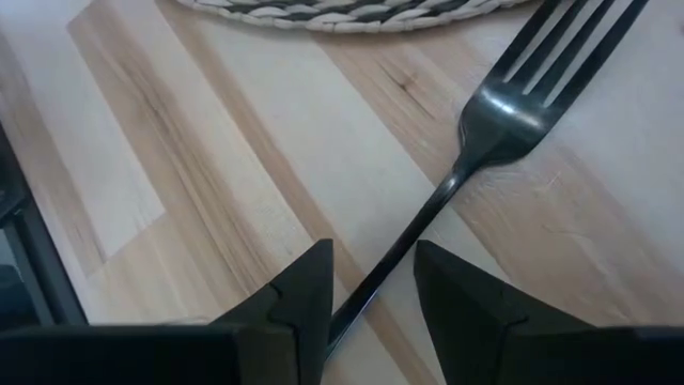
camera-to-black fork seen at [502, 107] distance: 101 mm.
the black fork seen at [502, 107] height off gripper centerline, wrist view: Up 44 mm.
sideways offset of the black fork seen at [502, 107] from fingertips: Right 36 mm.
